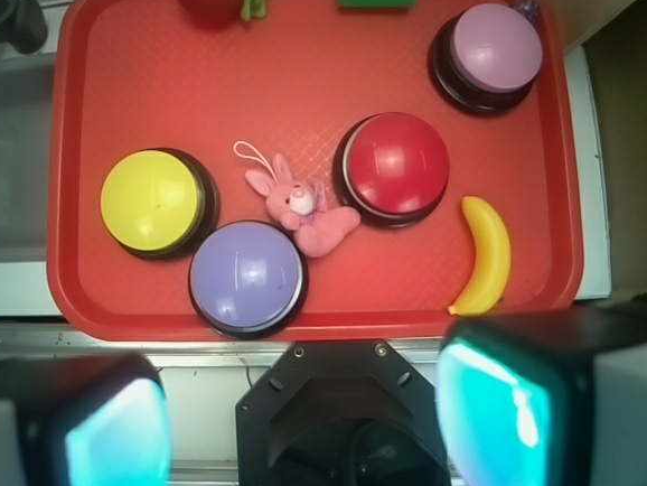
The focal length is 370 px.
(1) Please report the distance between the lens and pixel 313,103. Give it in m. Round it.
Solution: Roughly 0.30 metres from the viewpoint.
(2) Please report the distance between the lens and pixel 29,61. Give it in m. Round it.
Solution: Roughly 0.29 metres from the viewpoint.
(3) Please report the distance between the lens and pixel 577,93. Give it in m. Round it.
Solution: Roughly 0.31 metres from the viewpoint.
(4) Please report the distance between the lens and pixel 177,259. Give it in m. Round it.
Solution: Roughly 0.28 metres from the viewpoint.
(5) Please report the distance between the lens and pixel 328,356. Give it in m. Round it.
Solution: Roughly 0.26 metres from the viewpoint.
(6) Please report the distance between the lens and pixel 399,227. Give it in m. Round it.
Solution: Roughly 0.29 metres from the viewpoint.
